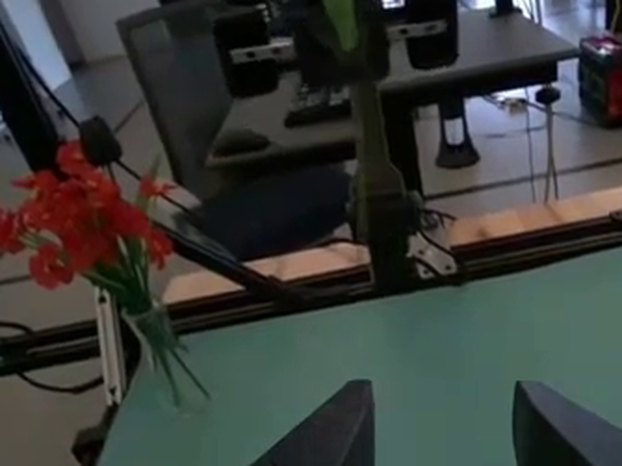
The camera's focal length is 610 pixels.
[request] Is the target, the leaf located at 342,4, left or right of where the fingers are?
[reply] Left.
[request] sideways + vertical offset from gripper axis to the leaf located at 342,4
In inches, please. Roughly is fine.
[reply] It's 2 inches left and 4 inches up.
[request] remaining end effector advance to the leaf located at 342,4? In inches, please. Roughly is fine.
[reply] That'd be 15 inches.
